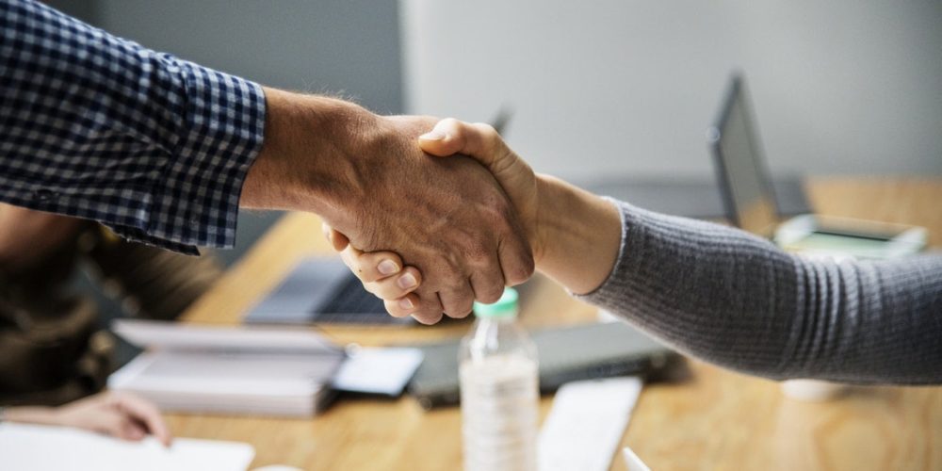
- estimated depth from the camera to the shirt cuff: 974 millimeters
